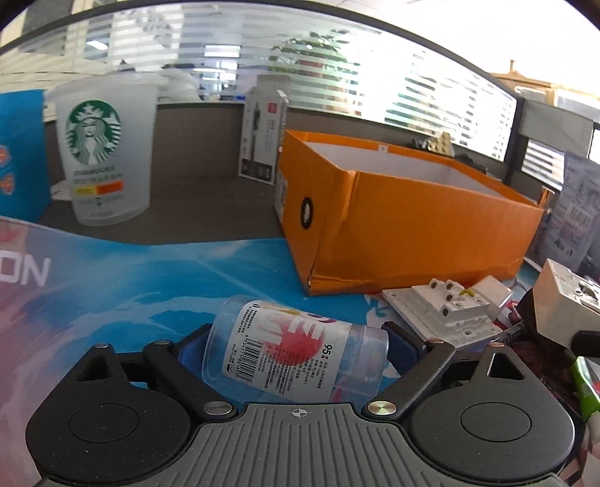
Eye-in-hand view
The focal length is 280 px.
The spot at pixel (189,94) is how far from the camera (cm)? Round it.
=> 39 cm
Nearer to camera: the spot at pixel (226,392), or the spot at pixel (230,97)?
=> the spot at pixel (226,392)
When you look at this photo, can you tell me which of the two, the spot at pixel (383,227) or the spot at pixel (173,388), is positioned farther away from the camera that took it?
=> the spot at pixel (383,227)
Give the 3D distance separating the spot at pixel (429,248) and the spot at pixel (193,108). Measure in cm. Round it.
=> 42 cm
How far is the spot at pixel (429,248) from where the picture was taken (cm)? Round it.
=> 22 cm
